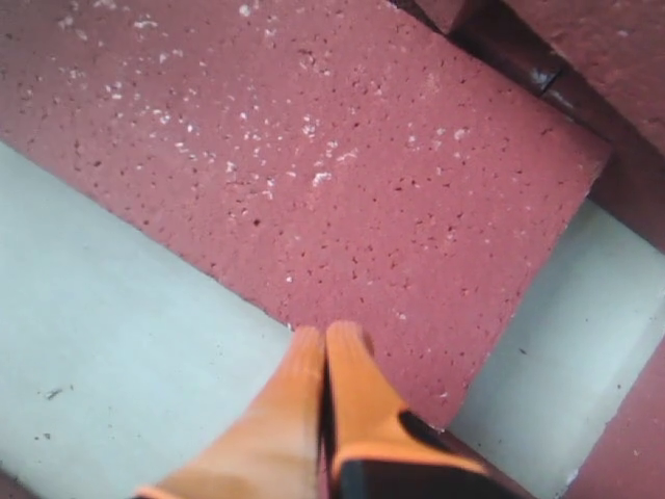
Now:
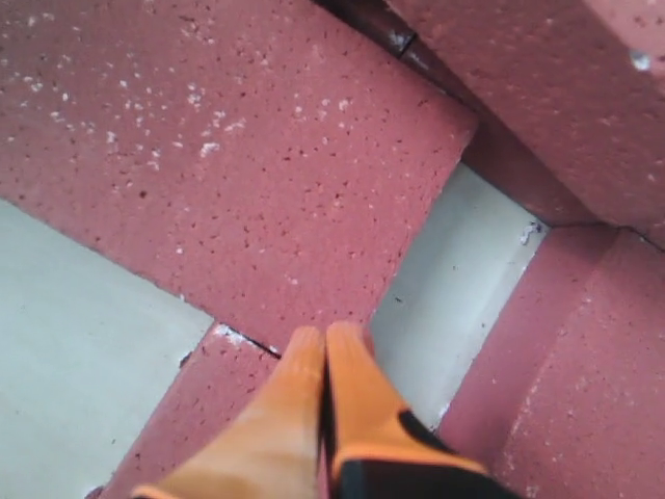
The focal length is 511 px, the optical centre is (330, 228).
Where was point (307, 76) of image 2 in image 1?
[421, 106]
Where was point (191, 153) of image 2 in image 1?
[304, 182]
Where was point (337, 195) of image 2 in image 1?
[450, 228]
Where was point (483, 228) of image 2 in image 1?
[617, 272]
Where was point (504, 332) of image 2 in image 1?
[645, 393]
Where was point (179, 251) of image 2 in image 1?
[288, 279]
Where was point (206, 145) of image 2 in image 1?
[318, 174]
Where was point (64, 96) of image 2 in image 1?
[189, 127]
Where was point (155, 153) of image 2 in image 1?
[269, 182]
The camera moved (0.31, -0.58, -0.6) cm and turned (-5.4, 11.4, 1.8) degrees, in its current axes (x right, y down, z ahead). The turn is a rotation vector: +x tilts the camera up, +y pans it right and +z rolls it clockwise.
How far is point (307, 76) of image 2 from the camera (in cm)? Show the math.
In image 1: (421, 106)
Lens distortion: small
Corrected for the turn = (421, 106) rotated by (5.4, -11.4, -1.8) degrees = (315, 55)
Parallax in y = 55 - 76 = -21 px
Pixels from centre = 55 - 228 = -173 px
Depth = (focal length * move down - pixels from centre * move ahead) / parallax = (511 * (-0.58) - (-173) * (-0.6)) / (-21) = (-296.38 - 103.8) / (-21) = -400.18 / (-21) = 19.1 cm
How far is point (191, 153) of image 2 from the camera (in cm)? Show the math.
In image 1: (304, 182)
Lens distortion: small
Corrected for the turn = (304, 182) rotated by (5.4, -11.4, -1.8) degrees = (196, 133)
Parallax in y = 133 - 153 = -20 px
Pixels from centre = 133 - 228 = -95 px
Depth = (focal length * move down - pixels from centre * move ahead) / parallax = (511 * (-0.58) - (-95) * (-0.6)) / (-20) = (-296.38 - 57) / (-20) = -353.38 / (-20) = 17.7 cm
